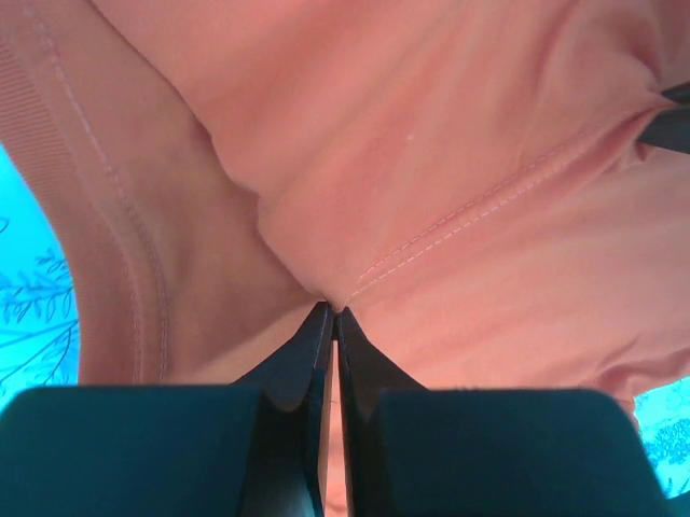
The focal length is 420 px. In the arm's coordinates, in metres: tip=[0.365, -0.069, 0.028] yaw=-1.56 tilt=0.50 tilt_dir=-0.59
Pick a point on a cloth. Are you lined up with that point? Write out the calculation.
Cloth: pixel (427, 166)
Going straight down, the gripper lands at: (324, 296)
Error right in the picture ≈ 0.036 m
Error up in the picture ≈ 0.048 m
Picture right, in the arm's axes = (cos(yaw), sin(yaw)) = (cos(-1.56), sin(-1.56)) = (0.011, -1.000)
Picture up, in the arm's axes = (-sin(yaw), cos(yaw)) = (1.000, 0.011)
Move = error right · picture right + error up · picture up = 0.036 · (0.011, -1.000) + 0.048 · (1.000, 0.011) = (0.048, -0.035) m
Goal = tip + move = (0.365, -0.069) + (0.048, -0.035) = (0.413, -0.104) m
Length of the move = √(0.048² + (-0.035)²) = 0.059 m
Lined up (within 0.02 m)? 0.059 ≥ 0.02, so no
